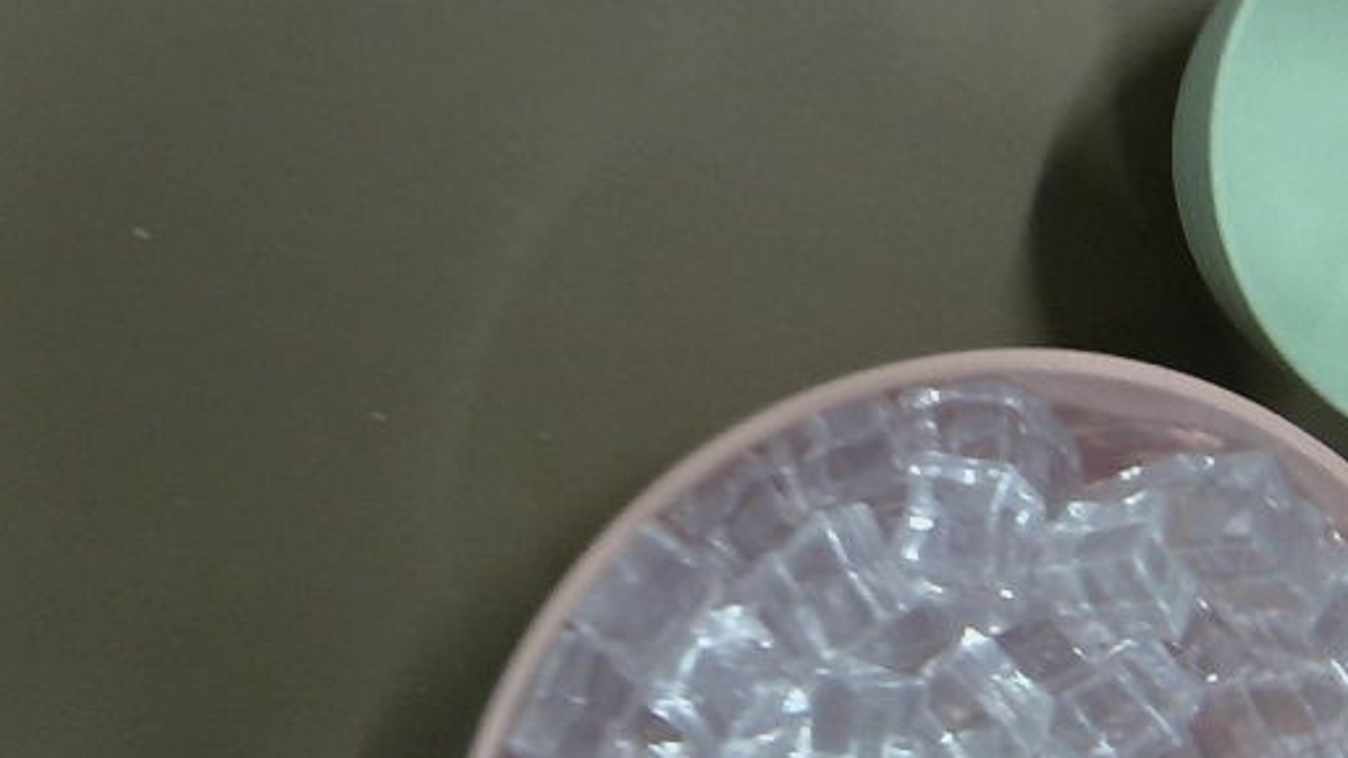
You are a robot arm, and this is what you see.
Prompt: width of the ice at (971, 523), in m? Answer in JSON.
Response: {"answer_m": 0.027}

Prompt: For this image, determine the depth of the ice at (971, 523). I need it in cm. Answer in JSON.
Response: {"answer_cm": 23.8}

